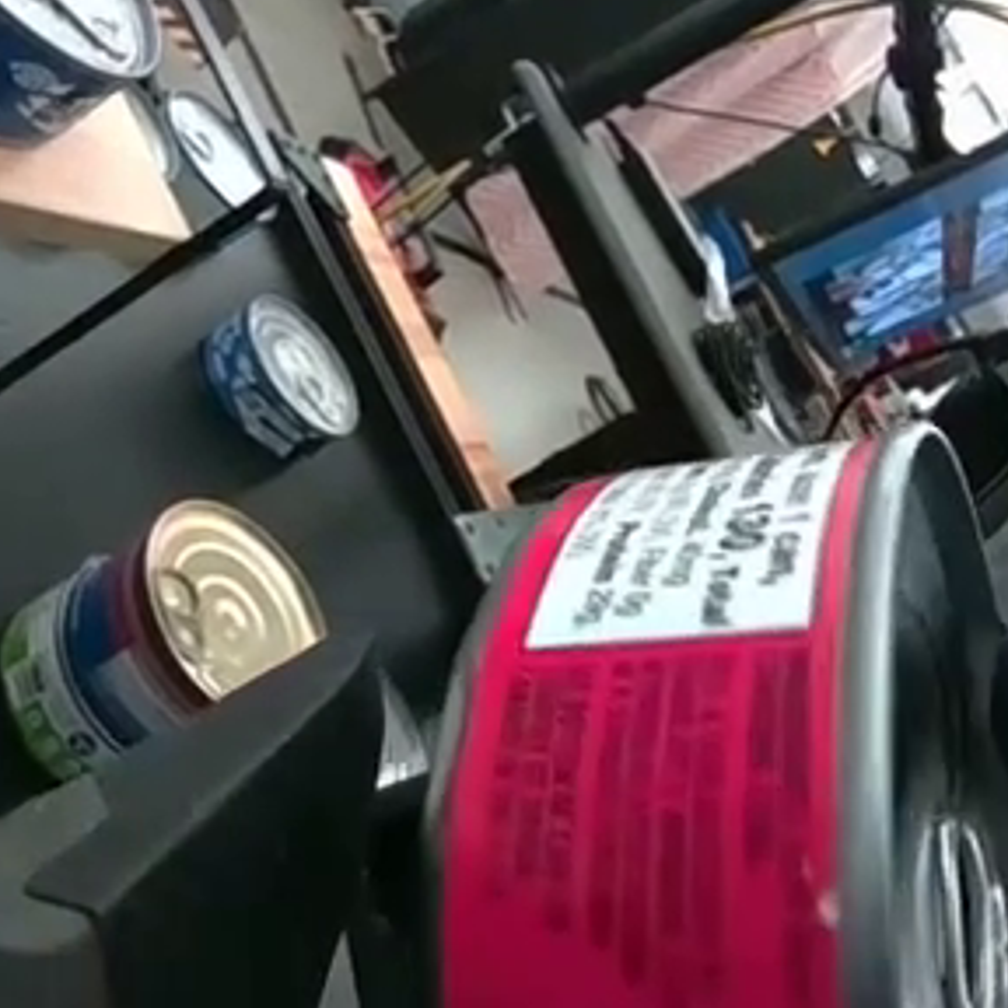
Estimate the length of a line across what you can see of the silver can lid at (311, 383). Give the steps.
Actual span ≈ 8.3 cm
Endpoints: (270, 300), (337, 435)
Apparent span = √((337 − 270)² + (435 − 300)²) = 151 px
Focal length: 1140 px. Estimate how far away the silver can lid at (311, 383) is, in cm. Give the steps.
Depth = focal length × actual span / apparent span = 1140 × 8.3 / 151 = 62.7 cm
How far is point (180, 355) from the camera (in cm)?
56.9
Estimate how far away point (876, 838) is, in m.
0.08
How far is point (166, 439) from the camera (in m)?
0.53
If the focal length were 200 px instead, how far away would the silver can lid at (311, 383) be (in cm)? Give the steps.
Depth = focal length × actual span / apparent span = 200 × 8.3 / 151 = 11.0 cm
